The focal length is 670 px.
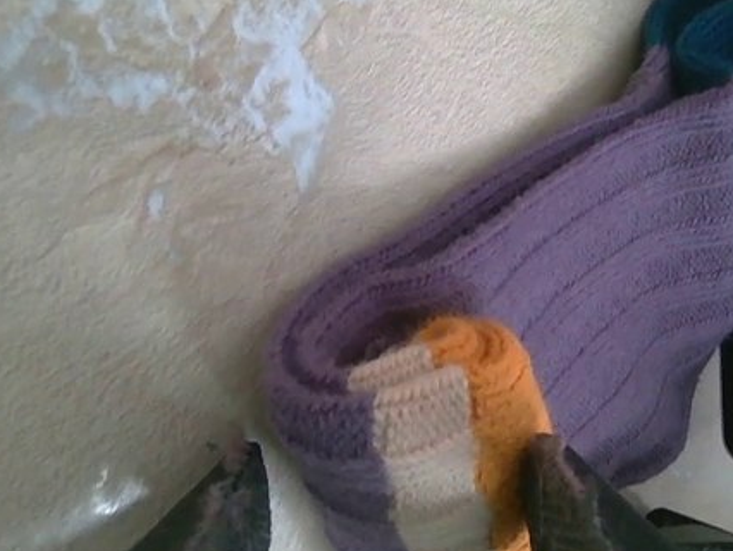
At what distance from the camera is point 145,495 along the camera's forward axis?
90 millimetres

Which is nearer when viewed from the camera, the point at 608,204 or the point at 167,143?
the point at 167,143

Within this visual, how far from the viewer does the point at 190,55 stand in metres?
0.080

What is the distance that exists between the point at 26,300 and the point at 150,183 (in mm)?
19

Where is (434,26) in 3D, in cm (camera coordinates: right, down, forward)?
(1.0, -3.8, 10.1)

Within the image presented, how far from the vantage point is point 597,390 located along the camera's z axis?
0.129 m

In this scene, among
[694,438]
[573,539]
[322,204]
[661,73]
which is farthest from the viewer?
[694,438]

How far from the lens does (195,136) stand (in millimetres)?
83

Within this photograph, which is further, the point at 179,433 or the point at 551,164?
the point at 551,164

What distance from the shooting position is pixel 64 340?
7.9cm

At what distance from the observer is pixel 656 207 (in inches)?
4.79

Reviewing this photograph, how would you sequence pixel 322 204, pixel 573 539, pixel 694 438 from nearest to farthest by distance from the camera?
pixel 573 539
pixel 322 204
pixel 694 438

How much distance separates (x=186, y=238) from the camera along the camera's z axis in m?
0.085

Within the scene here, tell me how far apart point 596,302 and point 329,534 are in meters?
0.062

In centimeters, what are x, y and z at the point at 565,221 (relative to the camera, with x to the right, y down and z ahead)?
(3.4, -0.9, 11.2)

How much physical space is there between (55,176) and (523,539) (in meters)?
0.078

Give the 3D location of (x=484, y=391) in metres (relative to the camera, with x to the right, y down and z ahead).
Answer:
(0.015, 0.015, 0.087)

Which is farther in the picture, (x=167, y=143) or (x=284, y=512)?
(x=284, y=512)

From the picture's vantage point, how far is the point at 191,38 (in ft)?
0.260

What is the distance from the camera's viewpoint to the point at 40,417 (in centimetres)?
7.9

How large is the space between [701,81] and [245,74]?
0.293 feet

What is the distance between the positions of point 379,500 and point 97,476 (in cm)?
3.5

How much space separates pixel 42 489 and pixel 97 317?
21mm
